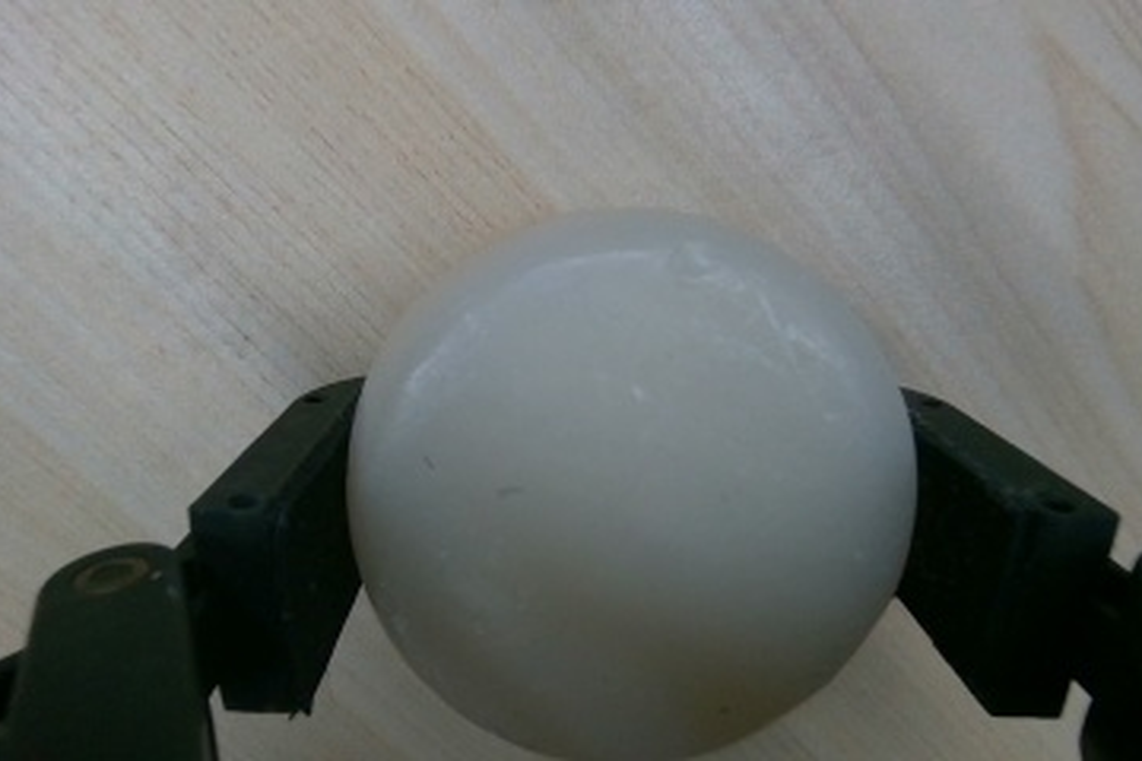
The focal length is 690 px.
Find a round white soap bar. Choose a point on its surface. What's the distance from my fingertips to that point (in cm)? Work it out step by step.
Where the fingertips would meet: at (608, 420), depth: about 11.2 cm
Round white soap bar: at (632, 451), depth: about 6.3 cm
Forward = object depth - fingertip depth = 6.3 - 11.2 = -4.9 cm
Right of the fingertips: about -0.2 cm
Down from the fingertips: about 0.0 cm
Total distance = sqrt(forward^2 + right^2 + down^2) = sqrt((-4.9)^2 + (-0.2)^2 + 0.0^2) = 4.9 cm
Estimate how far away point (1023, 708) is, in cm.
7.1
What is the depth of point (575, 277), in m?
0.062
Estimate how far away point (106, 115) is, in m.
0.098
